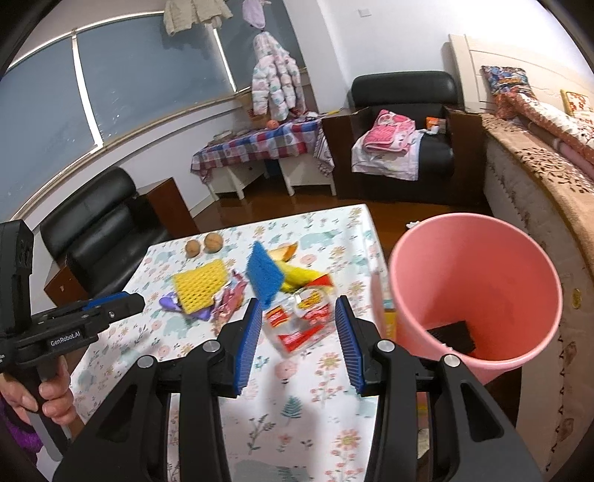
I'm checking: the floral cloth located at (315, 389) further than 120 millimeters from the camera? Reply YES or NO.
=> YES
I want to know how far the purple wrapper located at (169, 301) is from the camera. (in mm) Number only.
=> 309
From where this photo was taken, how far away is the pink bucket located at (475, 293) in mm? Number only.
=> 294
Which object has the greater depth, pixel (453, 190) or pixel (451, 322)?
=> pixel (453, 190)
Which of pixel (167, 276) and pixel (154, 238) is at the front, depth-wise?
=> pixel (167, 276)
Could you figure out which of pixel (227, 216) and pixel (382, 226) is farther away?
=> pixel (227, 216)
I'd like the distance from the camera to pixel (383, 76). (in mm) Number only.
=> 1271
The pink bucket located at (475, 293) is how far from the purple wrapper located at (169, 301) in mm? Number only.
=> 500
